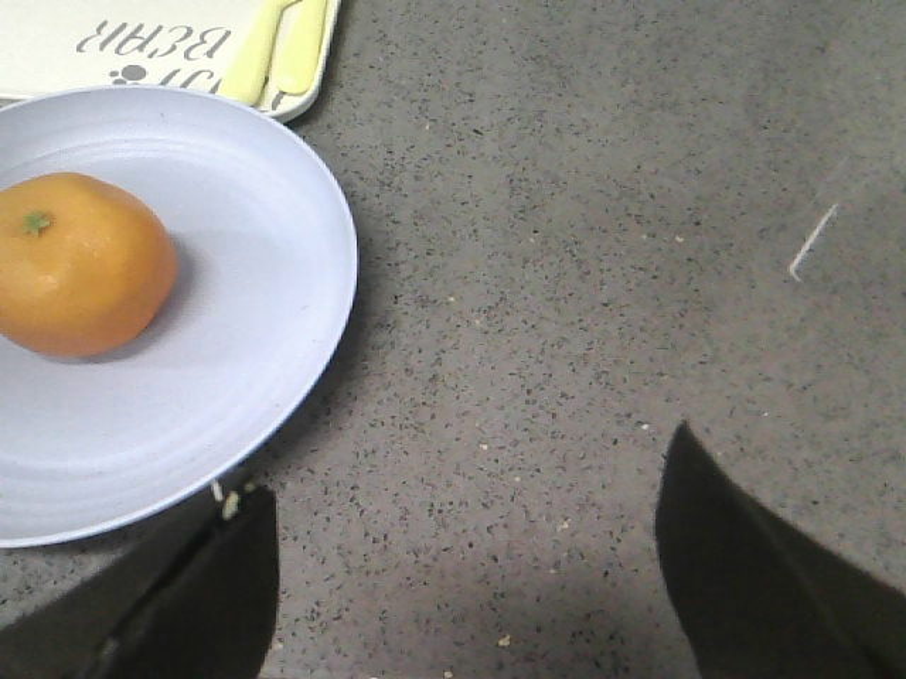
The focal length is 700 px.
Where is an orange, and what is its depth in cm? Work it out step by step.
Location: (78, 265)
Edge pixels: (89, 176), (89, 355)
Span in pixels = 355 - 176 = 179 px
Physical span: about 7.2 cm
Depth = focal length * physical span / span in pixels = 700 * 7.2 / 179 = 28.2 cm
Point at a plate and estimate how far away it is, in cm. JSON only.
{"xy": [271, 324], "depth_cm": 31.0}
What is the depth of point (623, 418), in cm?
29.5
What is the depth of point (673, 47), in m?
0.425
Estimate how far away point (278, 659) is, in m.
0.243
